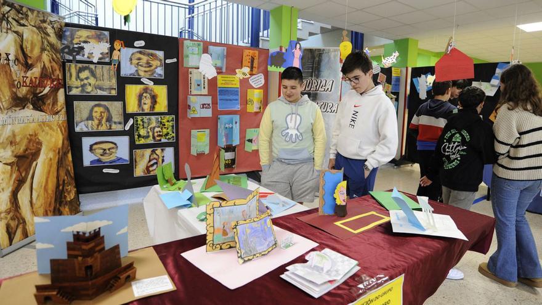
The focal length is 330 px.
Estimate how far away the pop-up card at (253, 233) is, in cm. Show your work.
Opposite edges: (235, 247), (275, 232)
True span: about 14.0 cm
Span in pixels = sqrt((275 - 235)^2 + (247 - 232)^2) = 43 px
Depth = focal length * true span / span in pixels = 330 * 14.0 / 43 = 107.4 cm
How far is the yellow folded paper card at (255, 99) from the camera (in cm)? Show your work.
Opposite edges: (254, 88), (254, 112)
True span: about 30.0 cm
Span in pixels = 112 - 88 = 24 px
Depth = focal length * true span / span in pixels = 330 * 30.0 / 24 = 412.5 cm
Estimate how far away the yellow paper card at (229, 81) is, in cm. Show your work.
Opposite edges: (217, 81), (239, 81)
True span: about 27.6 cm
Span in pixels = 239 - 217 = 22 px
Depth = focal length * true span / span in pixels = 330 * 27.6 / 22 = 414.0 cm
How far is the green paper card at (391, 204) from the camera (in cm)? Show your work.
Opposite edges: (370, 193), (420, 209)
True span: about 26.6 cm
Span in pixels = sqrt((420 - 370)^2 + (209 - 193)^2) = 52 px
Depth = focal length * true span / span in pixels = 330 * 26.6 / 52 = 168.8 cm
